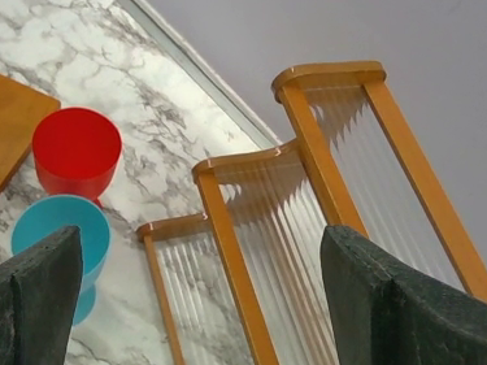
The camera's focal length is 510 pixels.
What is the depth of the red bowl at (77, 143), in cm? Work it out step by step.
Actual size ≈ 8.1 cm
Edges: (33, 146), (119, 159)
Size in the image = √((119 − 33)² + (159 − 146)²) = 87 px
Depth = focal length × actual size / size in the image = 510 × 8.1 / 87 = 47.5 cm
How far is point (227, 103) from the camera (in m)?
0.787
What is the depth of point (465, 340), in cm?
6.6
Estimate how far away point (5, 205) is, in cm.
60.9
